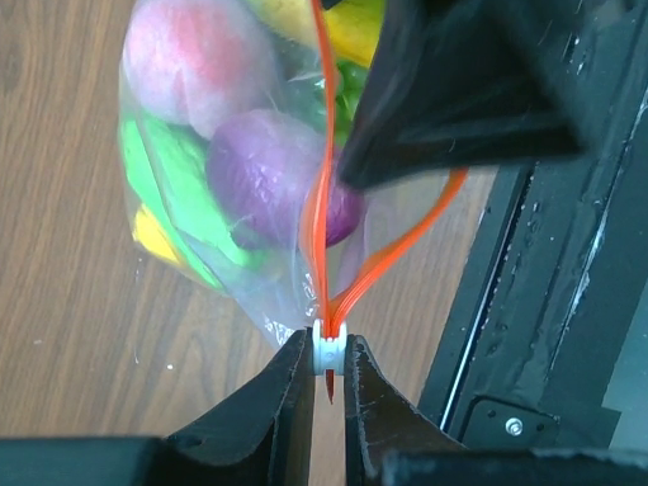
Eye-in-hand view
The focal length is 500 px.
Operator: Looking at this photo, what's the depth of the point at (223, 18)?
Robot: Estimated at 0.232 meters.
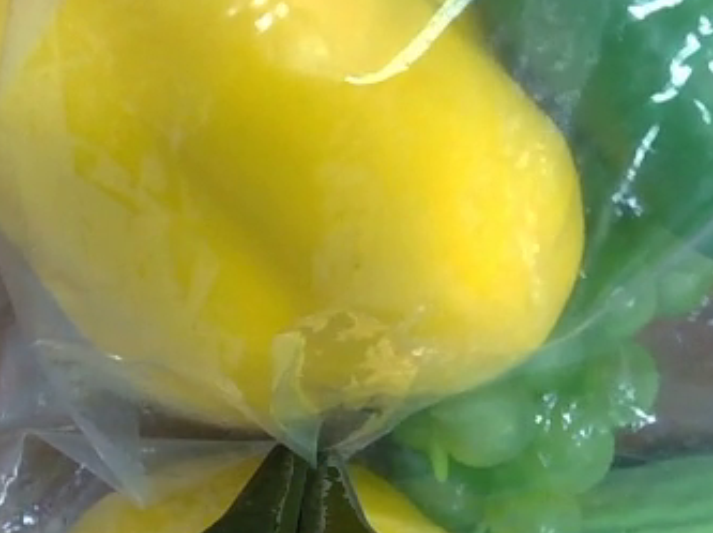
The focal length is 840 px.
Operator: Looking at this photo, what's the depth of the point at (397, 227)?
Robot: Estimated at 0.116 meters.
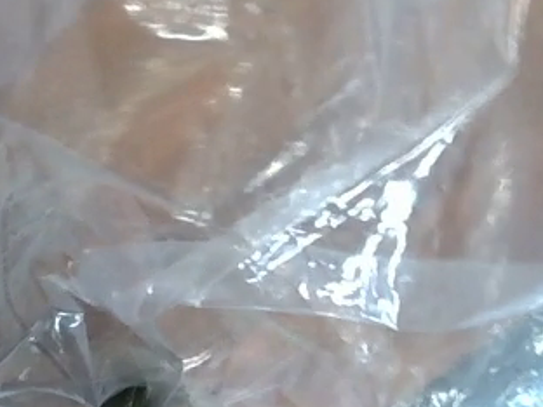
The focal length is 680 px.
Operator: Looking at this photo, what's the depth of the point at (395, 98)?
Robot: Estimated at 0.118 meters.
